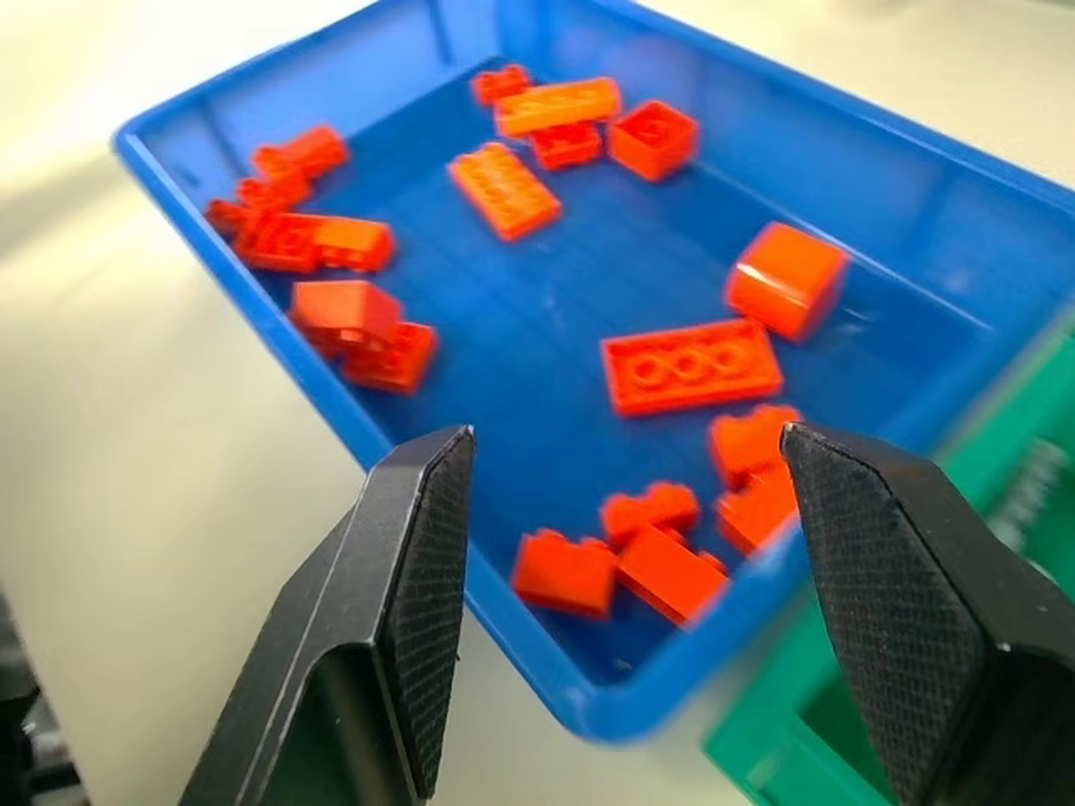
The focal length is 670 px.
[request] What would a ruler say the orange brick at pixel column 555, row 104 is, lengthwise? No need to be exact.
[reply] around 6 centimetres
[request] From where the camera stands, is the orange brick at pixel column 555, row 104 or the blue bin closer?
[reply] the blue bin
